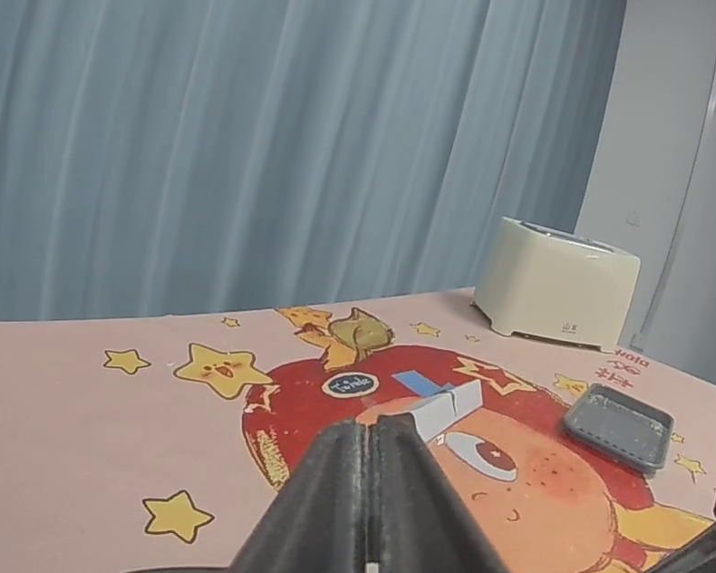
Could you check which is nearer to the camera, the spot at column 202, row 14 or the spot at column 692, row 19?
That's the spot at column 202, row 14.

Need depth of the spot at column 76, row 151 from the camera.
Approximately 73 cm.

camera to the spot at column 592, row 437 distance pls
It's roughly 42 cm from the lens.

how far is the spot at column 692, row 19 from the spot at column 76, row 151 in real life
It comes to 301 cm.

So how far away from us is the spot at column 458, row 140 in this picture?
Approximately 149 cm.

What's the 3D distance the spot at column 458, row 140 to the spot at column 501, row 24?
They're about 45 cm apart.

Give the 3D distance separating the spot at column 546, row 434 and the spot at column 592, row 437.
Around 4 cm, point to point.

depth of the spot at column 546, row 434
Somewhere near 43 cm.

